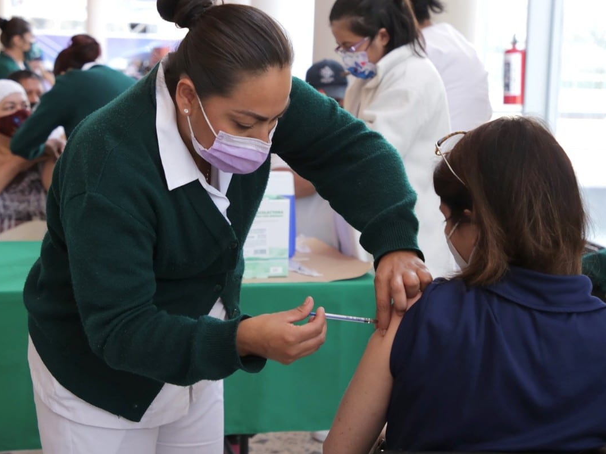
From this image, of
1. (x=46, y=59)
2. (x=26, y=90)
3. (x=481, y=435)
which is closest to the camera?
(x=481, y=435)

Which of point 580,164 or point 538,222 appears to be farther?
point 580,164

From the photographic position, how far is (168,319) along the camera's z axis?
0.95 meters

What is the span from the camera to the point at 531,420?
1007mm

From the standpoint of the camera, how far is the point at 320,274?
2.08 metres

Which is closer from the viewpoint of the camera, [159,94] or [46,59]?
[159,94]

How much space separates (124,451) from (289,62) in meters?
0.68

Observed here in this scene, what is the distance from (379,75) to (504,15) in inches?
128

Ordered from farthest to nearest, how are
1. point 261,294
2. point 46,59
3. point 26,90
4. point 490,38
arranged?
1. point 46,59
2. point 490,38
3. point 26,90
4. point 261,294

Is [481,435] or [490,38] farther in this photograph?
[490,38]

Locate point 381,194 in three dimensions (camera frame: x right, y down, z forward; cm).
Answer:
(13, -5, 121)

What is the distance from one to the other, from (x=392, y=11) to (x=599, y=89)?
2241 millimetres

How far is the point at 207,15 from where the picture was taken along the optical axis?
998mm

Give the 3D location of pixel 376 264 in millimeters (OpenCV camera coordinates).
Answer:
(121, 62, 1197)

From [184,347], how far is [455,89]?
6.76 feet

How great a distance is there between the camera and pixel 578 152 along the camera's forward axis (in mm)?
4219

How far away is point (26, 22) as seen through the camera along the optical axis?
5212 millimetres

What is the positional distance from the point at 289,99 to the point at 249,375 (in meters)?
1.05

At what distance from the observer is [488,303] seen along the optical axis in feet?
3.38

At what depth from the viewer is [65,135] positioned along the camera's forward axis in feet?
12.0

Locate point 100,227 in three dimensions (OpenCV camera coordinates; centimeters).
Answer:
(-26, 0, 92)

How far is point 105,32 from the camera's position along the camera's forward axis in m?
9.08

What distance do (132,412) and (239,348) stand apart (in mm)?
318
